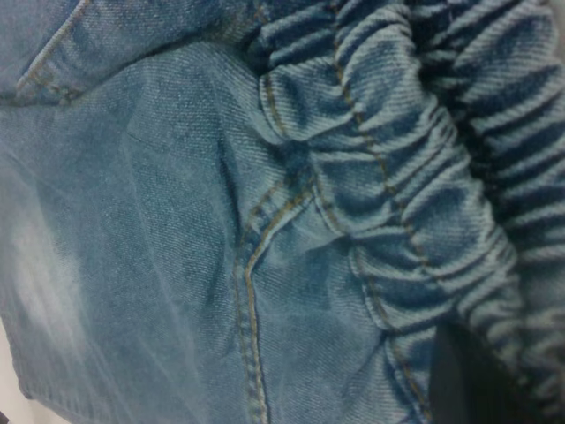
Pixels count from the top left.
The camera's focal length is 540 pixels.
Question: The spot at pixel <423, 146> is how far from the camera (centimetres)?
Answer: 10.5 cm.

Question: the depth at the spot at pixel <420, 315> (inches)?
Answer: 4.7 in.

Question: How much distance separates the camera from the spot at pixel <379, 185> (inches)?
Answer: 4.5 in.

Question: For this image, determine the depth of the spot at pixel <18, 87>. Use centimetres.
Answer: 23.9 cm.

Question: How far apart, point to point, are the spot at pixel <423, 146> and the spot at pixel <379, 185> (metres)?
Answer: 0.014 m.

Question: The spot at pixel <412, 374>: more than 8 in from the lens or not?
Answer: No.

